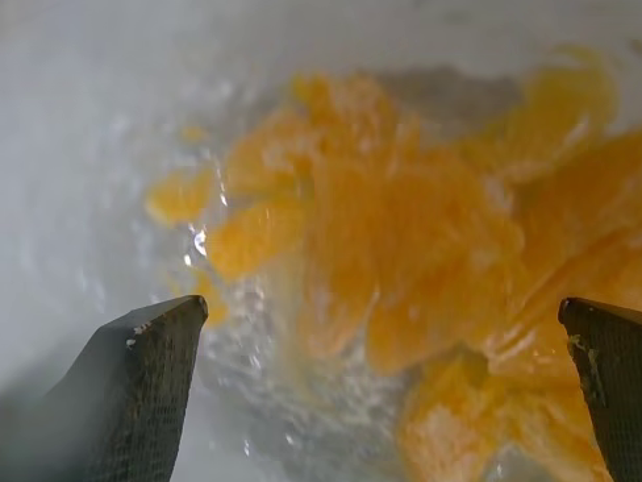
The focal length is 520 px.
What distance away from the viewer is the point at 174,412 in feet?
0.276

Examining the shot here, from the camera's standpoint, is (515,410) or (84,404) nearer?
(84,404)

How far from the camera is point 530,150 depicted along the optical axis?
10.3 centimetres

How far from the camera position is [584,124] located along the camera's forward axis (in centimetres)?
10.3

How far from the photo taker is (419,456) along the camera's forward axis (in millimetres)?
121

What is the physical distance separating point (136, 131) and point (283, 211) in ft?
0.162

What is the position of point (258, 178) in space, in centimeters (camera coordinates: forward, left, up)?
(12.2, 1.4, 1.4)

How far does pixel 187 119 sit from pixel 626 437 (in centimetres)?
11.6

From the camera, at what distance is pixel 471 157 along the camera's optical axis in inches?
4.16

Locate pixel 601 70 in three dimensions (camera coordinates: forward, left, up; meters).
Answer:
(0.107, -0.058, 0.035)

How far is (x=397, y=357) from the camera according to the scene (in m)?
0.115

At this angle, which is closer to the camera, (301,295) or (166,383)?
(166,383)

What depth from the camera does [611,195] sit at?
99mm

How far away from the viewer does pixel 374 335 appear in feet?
0.376

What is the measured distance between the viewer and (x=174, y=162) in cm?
13.7

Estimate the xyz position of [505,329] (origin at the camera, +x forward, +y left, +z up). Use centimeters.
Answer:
(10.3, -3.7, -1.8)

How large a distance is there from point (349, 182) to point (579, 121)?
48mm

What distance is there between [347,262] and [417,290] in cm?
1.6
